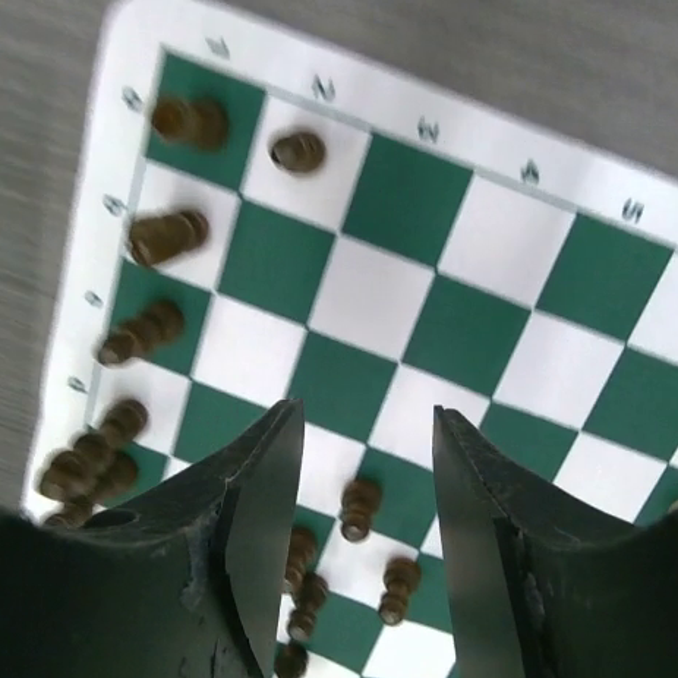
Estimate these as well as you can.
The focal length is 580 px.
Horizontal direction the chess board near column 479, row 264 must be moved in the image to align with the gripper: left.
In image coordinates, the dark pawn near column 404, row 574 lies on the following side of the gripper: right.
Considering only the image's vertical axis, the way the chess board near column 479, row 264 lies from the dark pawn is up.
